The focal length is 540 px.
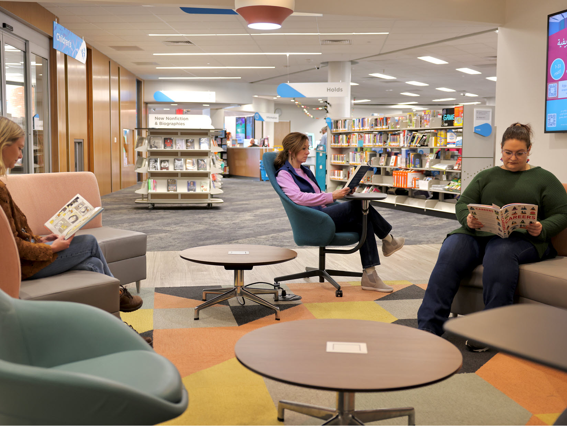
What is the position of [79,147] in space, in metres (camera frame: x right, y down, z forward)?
(-3.86, -1.24, 10.18)

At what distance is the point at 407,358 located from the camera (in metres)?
1.62

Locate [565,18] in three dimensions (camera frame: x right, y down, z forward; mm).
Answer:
(2504, -1722, 4735)

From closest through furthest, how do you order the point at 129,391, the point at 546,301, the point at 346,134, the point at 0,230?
the point at 129,391 < the point at 0,230 < the point at 546,301 < the point at 346,134

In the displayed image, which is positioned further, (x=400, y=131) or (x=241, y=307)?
(x=400, y=131)

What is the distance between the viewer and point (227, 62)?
12.7 meters

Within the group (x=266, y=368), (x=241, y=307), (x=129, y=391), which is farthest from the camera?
(x=241, y=307)

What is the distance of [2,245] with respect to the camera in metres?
2.16

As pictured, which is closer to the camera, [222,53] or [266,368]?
[266,368]

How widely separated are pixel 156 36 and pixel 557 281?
29.7 ft

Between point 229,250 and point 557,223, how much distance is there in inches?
76.0

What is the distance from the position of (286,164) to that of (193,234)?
2.98 metres

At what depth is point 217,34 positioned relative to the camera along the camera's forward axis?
9.61 metres

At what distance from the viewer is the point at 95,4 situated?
757 centimetres

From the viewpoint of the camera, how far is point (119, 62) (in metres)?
13.0

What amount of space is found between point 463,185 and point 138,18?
18.8 ft

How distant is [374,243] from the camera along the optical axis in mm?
3867

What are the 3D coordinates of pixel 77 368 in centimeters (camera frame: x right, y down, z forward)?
(-59, 44, 153)

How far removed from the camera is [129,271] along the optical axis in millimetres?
3623

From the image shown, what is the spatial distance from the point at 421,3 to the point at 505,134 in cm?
355

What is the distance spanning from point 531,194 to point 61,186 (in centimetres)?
303

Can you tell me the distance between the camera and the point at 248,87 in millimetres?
17371

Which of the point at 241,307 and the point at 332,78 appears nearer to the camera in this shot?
the point at 241,307
